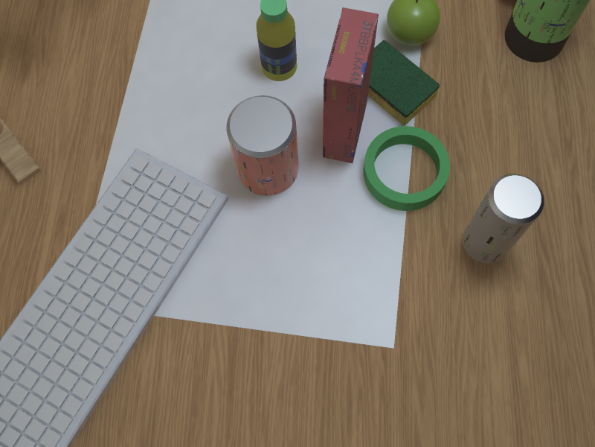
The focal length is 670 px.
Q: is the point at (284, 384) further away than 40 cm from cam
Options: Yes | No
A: Yes
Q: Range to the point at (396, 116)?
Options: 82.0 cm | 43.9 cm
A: 82.0 cm
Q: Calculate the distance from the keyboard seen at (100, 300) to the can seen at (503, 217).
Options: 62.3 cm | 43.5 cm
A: 43.5 cm
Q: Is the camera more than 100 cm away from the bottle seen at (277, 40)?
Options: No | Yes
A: No
